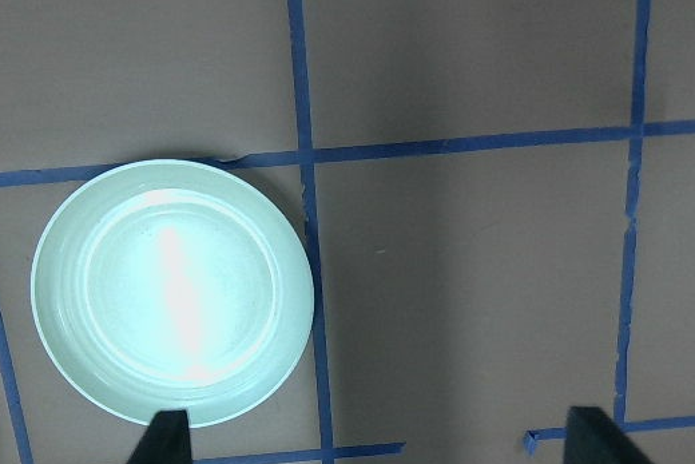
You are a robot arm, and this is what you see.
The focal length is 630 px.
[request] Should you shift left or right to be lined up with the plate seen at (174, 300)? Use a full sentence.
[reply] The plate seen at (174, 300) is positioned to the gripper's left.
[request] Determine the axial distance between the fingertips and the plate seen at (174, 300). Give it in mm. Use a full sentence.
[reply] The approach-axis offset between the TCP and the plate seen at (174, 300) is 295 millimeters.
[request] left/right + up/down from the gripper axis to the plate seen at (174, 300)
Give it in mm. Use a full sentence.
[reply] To center the plate seen at (174, 300) on the tool axis, the gripper moves 134 millimeters to the left and 42 millimeters down.
